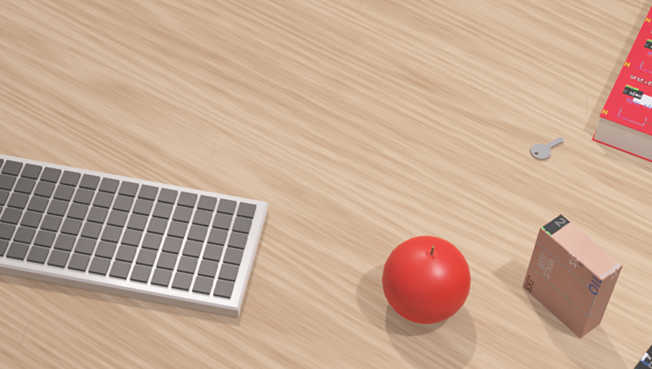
Prompt: Tell me how far into the scene the key at (543, 149) sits, measured from the camera.
Response: 1.32 m or so.

Prompt: Taking 0.8 m as the threshold, is the box at (571, 275) beyond it from the camera?
Response: yep

Prompt: What's the camera depth reading for the keyboard at (127, 235)?
Response: About 1.19 m.

Prompt: what's the gap in depth from the spot at (445, 281) to the spot at (375, 51)
Response: The gap is 0.29 m.

Prompt: Please tell me the depth of the spot at (72, 173) as seen from the camera.
Response: I'd estimate 1.24 m.

Prompt: what is distance between the key at (543, 149) and the keyboard at (127, 235)
Response: It comes to 0.43 m.

Prompt: How far away from the viewer does the spot at (128, 274) sit?
Response: Roughly 1.16 m from the viewpoint.

Prompt: What is the depth value of the spot at (84, 277)?
Response: It's roughly 1.16 m from the lens.

